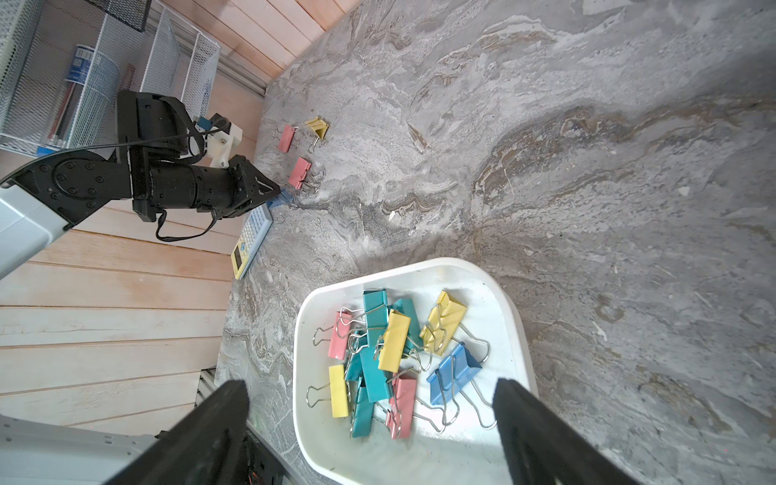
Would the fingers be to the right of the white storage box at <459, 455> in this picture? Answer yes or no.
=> no
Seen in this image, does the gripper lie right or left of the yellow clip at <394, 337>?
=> left
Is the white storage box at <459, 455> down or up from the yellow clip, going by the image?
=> down
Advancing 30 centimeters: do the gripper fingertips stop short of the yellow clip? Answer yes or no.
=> no
